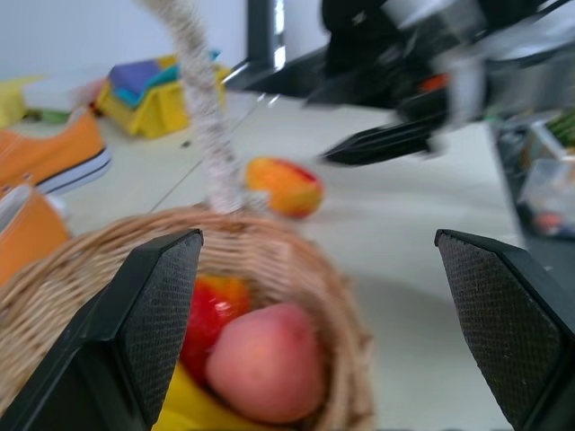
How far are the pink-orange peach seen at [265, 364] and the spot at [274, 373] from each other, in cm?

0.6 cm.

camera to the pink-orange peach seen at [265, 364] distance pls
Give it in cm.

18.2 cm.

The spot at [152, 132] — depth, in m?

0.533 m.

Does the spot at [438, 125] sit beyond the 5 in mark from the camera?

Yes.

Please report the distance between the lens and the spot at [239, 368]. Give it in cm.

18.8 cm.

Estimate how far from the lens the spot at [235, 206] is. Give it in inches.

8.8 in.

